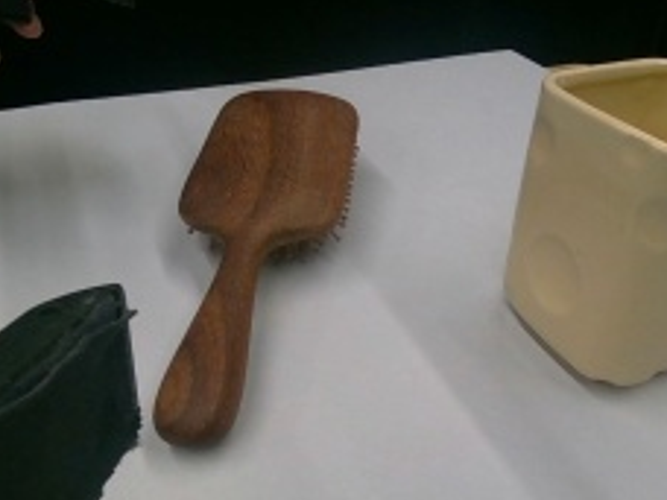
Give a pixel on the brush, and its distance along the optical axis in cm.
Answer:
(261, 191), 31.0 cm

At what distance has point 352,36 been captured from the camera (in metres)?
0.922

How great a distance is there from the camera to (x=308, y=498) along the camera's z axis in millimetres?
218

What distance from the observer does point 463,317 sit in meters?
0.294

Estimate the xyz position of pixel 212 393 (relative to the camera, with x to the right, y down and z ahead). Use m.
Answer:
(-0.043, 0.051, 0.229)

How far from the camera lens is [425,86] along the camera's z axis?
534mm

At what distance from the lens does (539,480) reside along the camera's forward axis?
0.220 m

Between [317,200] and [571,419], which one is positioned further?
[317,200]

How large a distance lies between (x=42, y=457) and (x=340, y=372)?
0.202 m

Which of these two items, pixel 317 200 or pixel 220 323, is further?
pixel 317 200

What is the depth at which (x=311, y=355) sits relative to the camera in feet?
0.902

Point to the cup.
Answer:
(650, 223)

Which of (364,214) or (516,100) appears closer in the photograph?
(364,214)

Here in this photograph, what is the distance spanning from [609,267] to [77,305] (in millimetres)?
192

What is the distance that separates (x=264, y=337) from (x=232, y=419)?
58 millimetres

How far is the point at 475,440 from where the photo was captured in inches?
9.30

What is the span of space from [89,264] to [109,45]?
526 millimetres

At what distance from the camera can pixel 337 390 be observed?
25.8cm

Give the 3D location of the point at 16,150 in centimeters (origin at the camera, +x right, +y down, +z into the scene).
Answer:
(-20.6, -6.5, 42.9)
